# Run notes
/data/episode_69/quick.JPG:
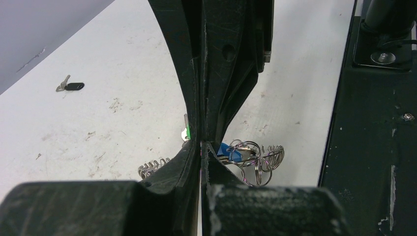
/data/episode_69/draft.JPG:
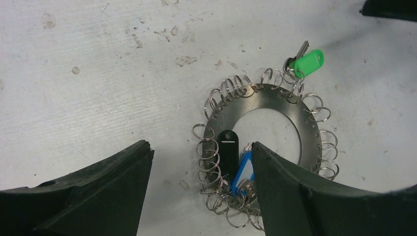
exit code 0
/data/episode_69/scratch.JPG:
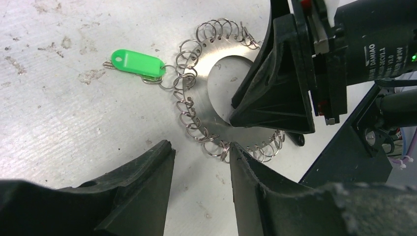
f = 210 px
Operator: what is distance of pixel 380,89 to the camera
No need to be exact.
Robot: 0.41 metres
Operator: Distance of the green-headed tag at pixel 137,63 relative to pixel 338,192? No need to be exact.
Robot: 0.19 metres
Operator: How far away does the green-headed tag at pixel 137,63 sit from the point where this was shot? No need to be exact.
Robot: 0.19 metres
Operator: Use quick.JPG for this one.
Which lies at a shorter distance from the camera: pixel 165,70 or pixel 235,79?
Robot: pixel 235,79
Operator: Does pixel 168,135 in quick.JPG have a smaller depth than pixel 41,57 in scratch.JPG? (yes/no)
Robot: no
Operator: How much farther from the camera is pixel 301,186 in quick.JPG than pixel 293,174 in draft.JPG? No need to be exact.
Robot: 0.16 metres
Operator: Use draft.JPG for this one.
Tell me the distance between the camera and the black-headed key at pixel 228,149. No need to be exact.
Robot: 0.21 metres
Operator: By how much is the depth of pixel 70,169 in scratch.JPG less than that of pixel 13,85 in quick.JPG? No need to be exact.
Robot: 0.36 metres
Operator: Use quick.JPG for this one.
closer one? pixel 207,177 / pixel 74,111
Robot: pixel 207,177
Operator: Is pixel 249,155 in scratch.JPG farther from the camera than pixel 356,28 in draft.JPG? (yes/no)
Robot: no
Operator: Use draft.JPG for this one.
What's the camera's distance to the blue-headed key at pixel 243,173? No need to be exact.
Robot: 0.21 metres
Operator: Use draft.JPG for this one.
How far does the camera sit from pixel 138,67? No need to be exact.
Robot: 0.20 metres
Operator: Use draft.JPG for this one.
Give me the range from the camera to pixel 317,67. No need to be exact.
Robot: 0.25 metres
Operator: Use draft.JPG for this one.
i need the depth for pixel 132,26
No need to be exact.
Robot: 0.21 metres
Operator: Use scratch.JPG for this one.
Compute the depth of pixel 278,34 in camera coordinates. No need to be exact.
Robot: 0.13 metres
